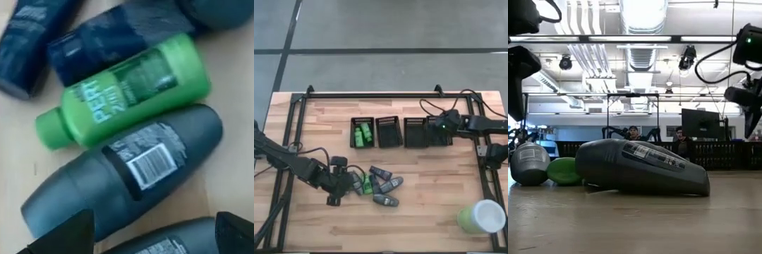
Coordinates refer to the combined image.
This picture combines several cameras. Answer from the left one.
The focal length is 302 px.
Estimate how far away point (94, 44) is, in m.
0.167
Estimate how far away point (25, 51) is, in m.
0.172
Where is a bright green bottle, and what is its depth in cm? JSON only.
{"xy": [126, 88], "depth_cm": 15.7}
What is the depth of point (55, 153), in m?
0.189
